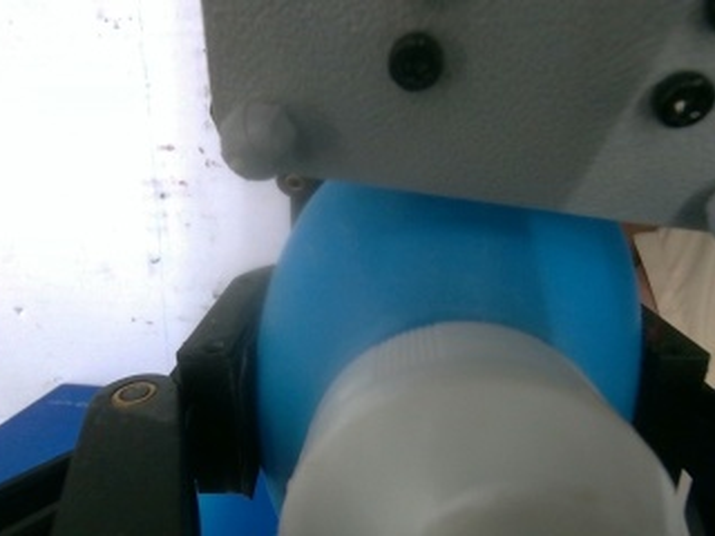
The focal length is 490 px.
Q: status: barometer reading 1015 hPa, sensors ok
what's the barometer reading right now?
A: the barometer reads 1015 hPa.
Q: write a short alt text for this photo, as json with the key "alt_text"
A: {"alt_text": "close-up from a gripper camera of a rounded object with a pale cap held between black jaws"}
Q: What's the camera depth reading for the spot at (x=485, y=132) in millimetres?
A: 55 millimeters
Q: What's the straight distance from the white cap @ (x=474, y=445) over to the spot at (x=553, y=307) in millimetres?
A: 30 millimeters
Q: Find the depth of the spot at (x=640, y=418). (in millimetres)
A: 80 millimeters
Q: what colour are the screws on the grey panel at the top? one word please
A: black
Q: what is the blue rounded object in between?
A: the black gripper jaws
